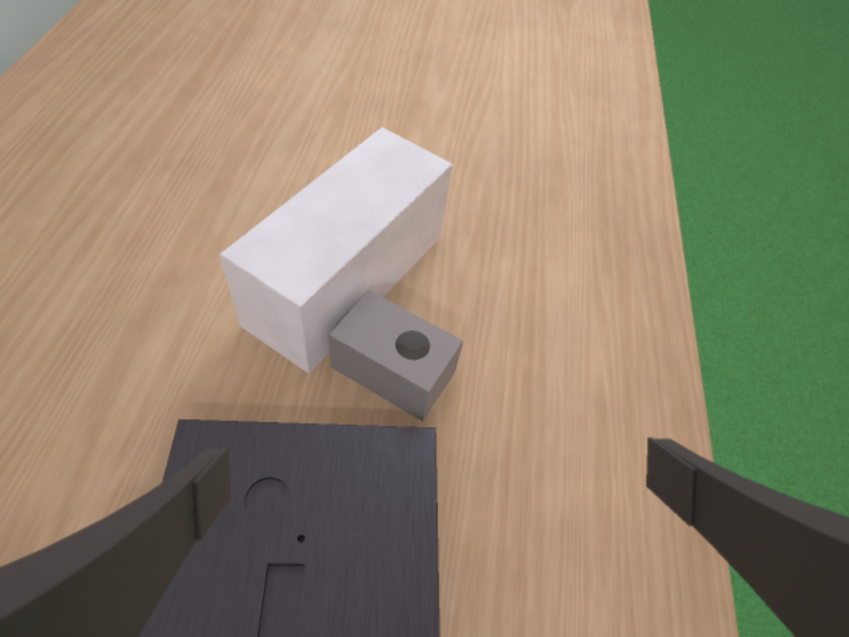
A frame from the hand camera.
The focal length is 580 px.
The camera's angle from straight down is 36°.
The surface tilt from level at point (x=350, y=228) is 0°.
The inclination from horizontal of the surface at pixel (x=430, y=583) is 0°.
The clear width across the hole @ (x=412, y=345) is 0.9 inches.
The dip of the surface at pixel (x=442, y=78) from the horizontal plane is 0°.
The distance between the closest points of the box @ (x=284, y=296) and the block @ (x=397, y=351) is 0.2 inches.
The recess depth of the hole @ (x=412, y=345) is 0.6 inches.
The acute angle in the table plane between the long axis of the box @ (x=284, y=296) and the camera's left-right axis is 56°.
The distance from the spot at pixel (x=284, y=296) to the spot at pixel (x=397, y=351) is 3.4 inches.
